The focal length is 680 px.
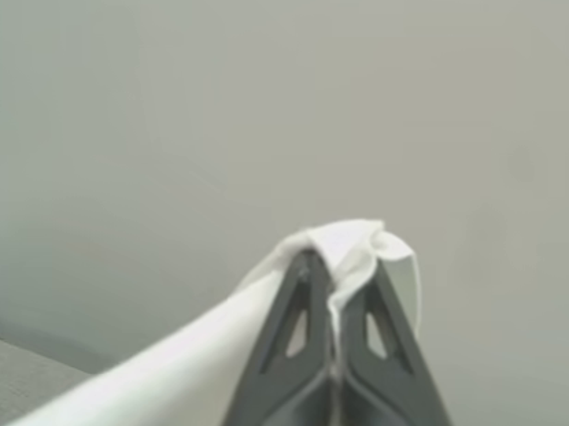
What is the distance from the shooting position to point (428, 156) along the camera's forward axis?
21.89 inches

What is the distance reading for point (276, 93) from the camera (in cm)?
60.7

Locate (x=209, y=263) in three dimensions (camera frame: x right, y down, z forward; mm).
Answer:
(-81, 55, 740)

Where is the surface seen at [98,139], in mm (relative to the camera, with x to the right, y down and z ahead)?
(-203, -81, 748)

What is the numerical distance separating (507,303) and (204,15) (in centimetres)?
36.9

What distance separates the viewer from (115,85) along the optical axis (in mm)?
703

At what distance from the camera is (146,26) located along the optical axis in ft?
2.132

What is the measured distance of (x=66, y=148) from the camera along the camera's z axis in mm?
784

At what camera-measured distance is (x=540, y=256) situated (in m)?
0.541

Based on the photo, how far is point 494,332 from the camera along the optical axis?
1.937 feet

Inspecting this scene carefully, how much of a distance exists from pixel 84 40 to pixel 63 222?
24.6cm

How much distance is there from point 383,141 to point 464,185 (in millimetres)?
77

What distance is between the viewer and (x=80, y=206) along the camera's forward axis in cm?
81.3

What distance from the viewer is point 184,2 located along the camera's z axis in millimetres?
617

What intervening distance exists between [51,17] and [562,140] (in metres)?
0.519

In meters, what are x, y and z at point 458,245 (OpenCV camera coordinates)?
(0.149, 0.028, 0.574)
